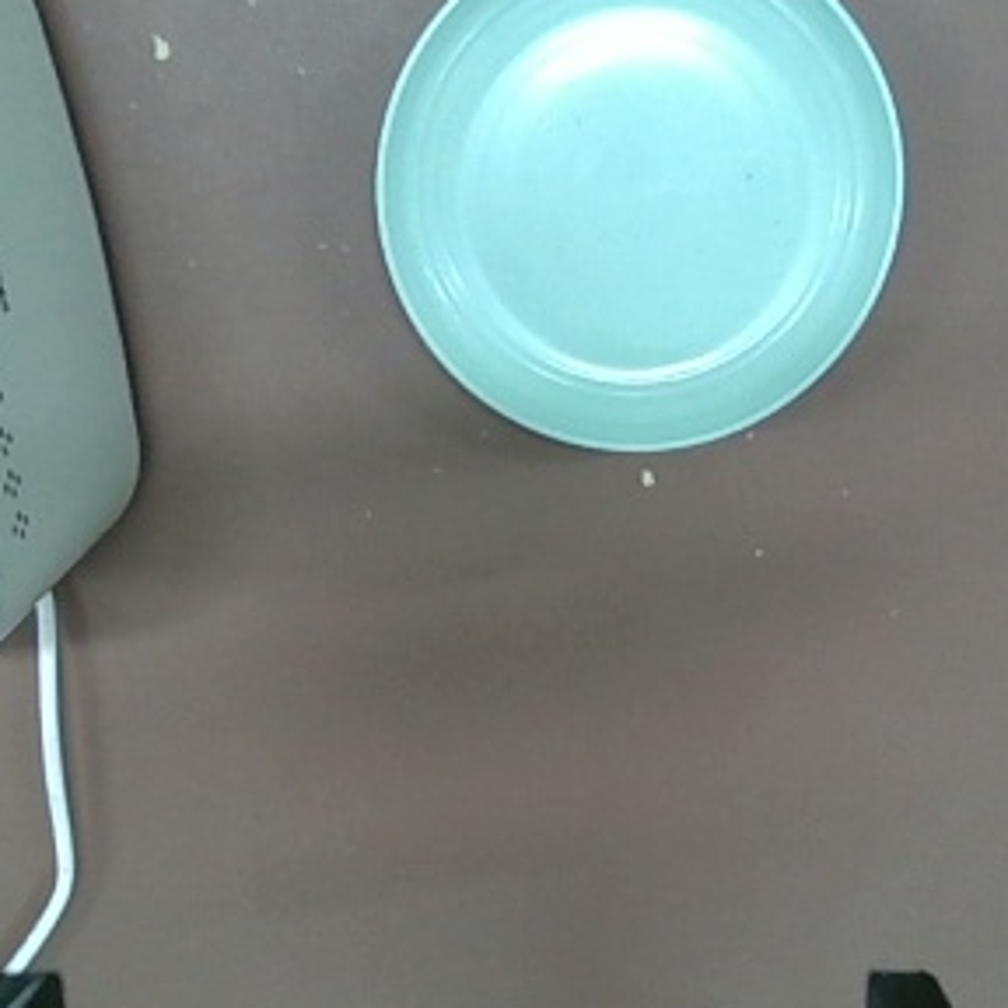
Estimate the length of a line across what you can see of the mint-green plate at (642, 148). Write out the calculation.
Actual size ≈ 19.7 cm
Edges: (379, 183), (901, 183)
Apparent size = 901 - 379 = 522 px
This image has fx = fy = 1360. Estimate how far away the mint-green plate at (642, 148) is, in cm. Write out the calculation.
Distance from the camera = focal length * actual size / apparent size = 1360 * 19.7 / 522 = 51.3 cm
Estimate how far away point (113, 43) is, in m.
0.513
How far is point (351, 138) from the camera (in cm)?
52.5
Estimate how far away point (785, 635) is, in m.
0.587
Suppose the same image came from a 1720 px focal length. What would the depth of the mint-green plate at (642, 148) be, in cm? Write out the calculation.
Distance from the camera = focal length * actual size / apparent size = 1720 * 19.7 / 522 = 64.9 cm
